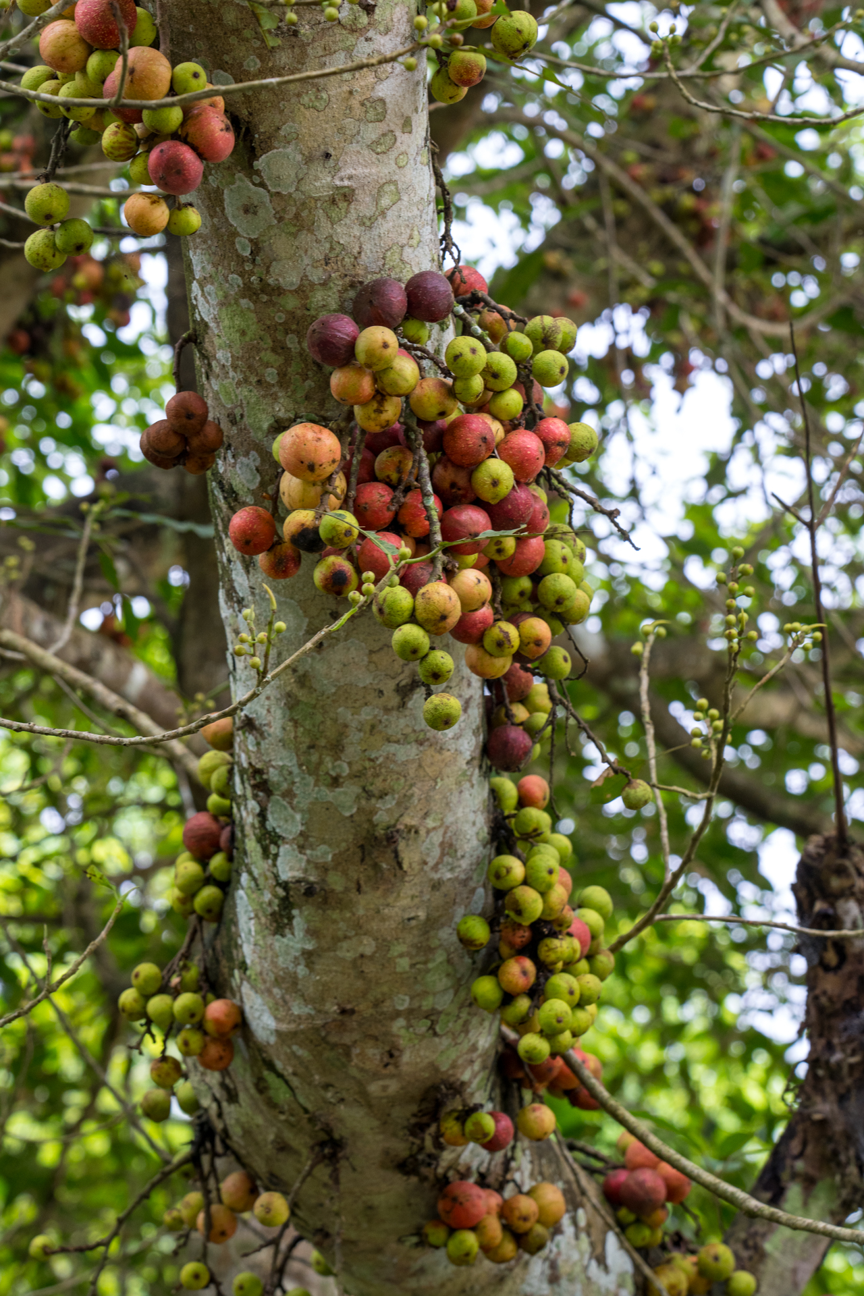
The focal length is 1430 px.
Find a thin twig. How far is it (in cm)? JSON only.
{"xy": [820, 612], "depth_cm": 114.1}
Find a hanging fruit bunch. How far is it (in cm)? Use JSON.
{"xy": [435, 484], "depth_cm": 92.5}
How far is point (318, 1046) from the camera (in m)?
1.058
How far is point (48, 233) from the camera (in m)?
0.897
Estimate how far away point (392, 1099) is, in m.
1.082
